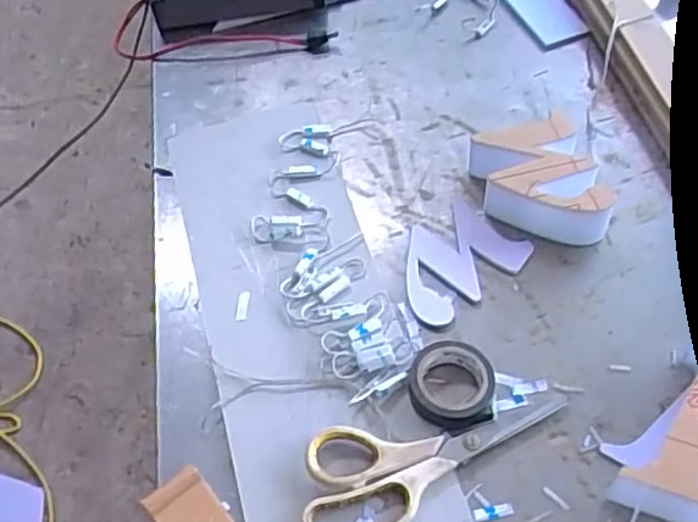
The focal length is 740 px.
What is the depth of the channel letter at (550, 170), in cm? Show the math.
Endpoints: (468, 170), (598, 170)
Real span ≈ 10.4 cm
Apparent span = 598 - 468 = 130 px
Depth = focal length * real span / apparent span = 740 * 10.4 / 130 = 59.2 cm
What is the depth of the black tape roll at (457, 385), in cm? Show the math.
Endpoints: (451, 340), (451, 430)
Real span ≈ 6.2 cm
Apparent span = 430 - 340 = 90 px
Depth = focal length * real span / apparent span = 740 * 6.2 / 90 = 51.0 cm
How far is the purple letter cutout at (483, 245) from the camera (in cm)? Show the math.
Endpoints: (420, 322), (530, 241)
Real span ≈ 10.7 cm
Apparent span = sqrt((530 - 420)^2 + (322 - 241)^2) = 137 px
Depth = focal length * real span / apparent span = 740 * 10.7 / 137 = 57.8 cm
